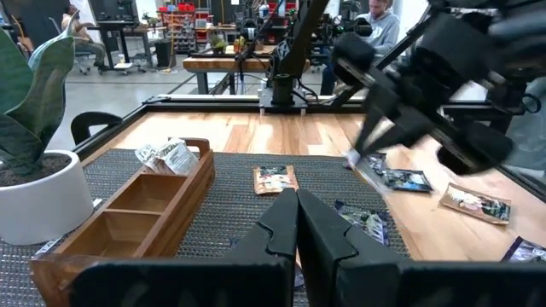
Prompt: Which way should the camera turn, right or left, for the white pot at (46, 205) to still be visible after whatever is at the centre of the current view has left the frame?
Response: left

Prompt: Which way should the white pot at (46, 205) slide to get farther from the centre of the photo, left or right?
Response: left

